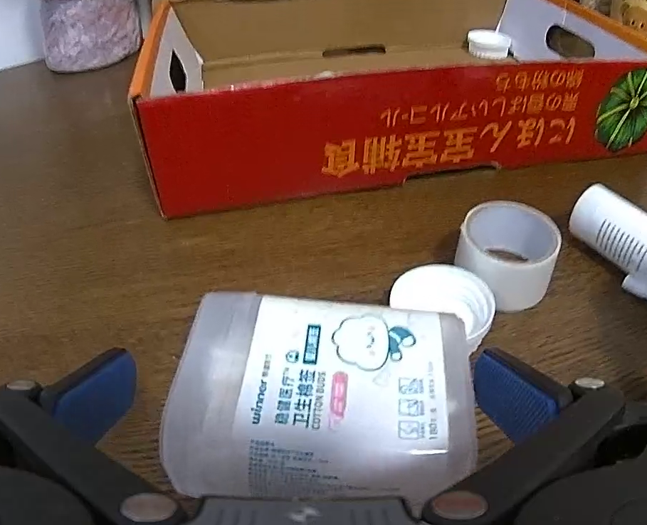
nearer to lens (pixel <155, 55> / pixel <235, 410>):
Pixel <235, 410>
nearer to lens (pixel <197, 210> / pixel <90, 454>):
Pixel <90, 454>
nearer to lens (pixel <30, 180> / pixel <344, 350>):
Pixel <344, 350>
